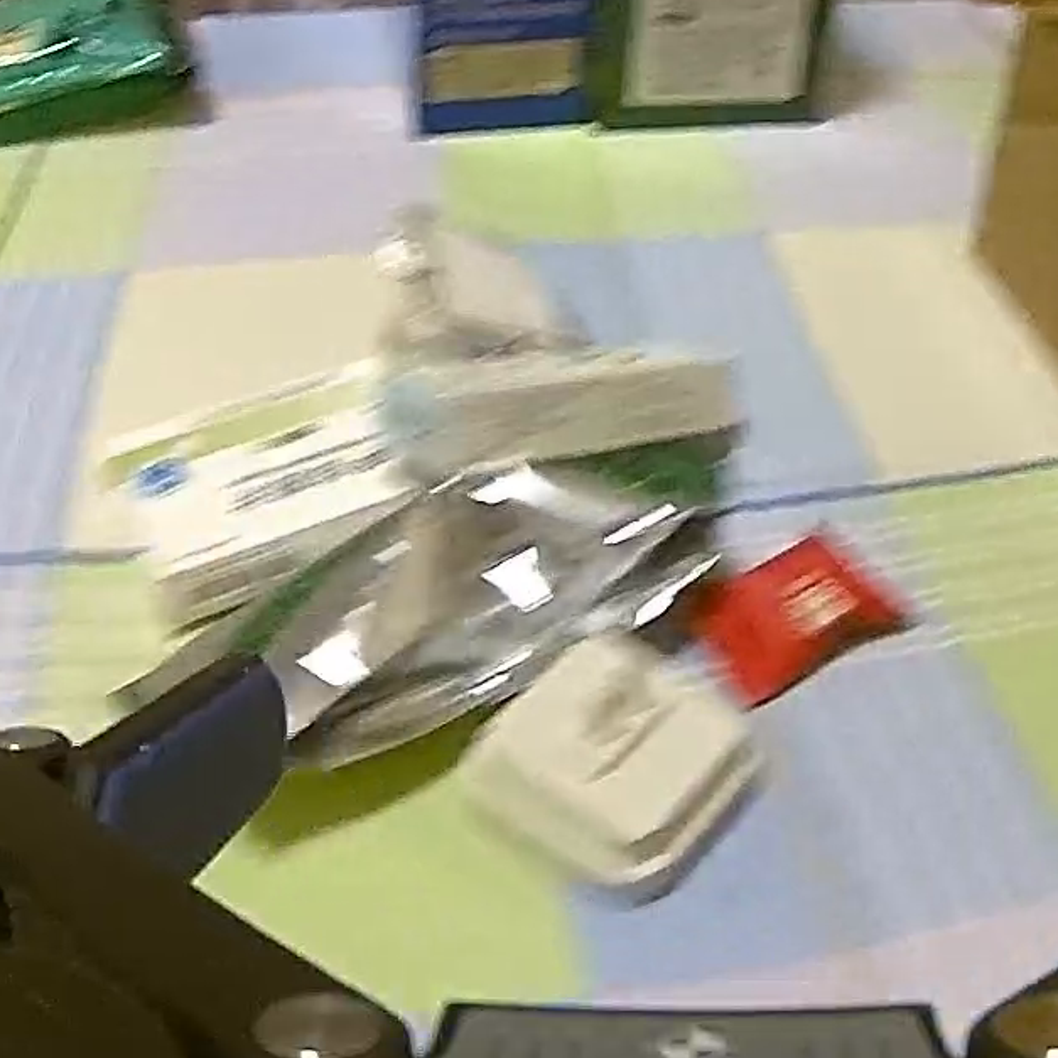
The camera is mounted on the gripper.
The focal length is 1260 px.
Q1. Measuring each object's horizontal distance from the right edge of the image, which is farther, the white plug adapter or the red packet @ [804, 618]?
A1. The white plug adapter

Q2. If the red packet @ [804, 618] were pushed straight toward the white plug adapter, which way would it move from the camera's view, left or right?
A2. Left

